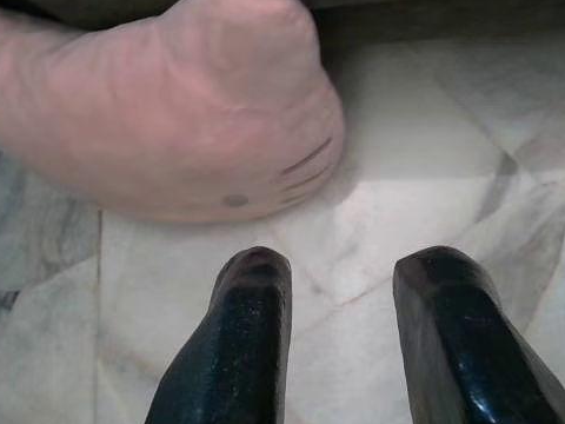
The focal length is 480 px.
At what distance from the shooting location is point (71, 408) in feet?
2.556

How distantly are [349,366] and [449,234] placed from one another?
0.759ft

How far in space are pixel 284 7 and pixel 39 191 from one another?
0.622 meters

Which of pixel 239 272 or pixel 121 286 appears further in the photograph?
pixel 121 286

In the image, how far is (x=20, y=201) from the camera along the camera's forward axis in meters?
0.852

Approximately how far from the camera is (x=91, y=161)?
510 mm

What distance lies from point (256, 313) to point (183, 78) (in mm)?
399

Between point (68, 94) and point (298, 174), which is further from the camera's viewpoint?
point (298, 174)

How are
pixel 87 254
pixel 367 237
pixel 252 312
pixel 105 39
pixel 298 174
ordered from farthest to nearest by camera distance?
pixel 87 254, pixel 367 237, pixel 298 174, pixel 105 39, pixel 252 312

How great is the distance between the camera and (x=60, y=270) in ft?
2.660

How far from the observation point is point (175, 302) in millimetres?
741

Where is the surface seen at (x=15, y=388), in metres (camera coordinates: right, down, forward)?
(-0.453, 0.300, 0.815)

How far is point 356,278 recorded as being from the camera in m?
0.672

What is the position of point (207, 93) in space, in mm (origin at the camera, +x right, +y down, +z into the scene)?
(-67, -106, 440)

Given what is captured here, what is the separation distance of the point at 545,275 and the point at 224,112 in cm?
46.8

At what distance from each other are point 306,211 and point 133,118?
0.310m

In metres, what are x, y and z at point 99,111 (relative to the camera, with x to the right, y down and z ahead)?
(-0.173, -0.095, 0.467)

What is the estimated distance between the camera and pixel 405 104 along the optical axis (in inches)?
27.92

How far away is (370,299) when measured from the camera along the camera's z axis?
66.3 cm

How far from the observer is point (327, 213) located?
69.6cm

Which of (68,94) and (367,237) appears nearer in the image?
(68,94)

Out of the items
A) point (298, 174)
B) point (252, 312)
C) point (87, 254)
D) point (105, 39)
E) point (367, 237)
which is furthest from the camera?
point (87, 254)

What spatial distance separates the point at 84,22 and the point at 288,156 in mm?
236
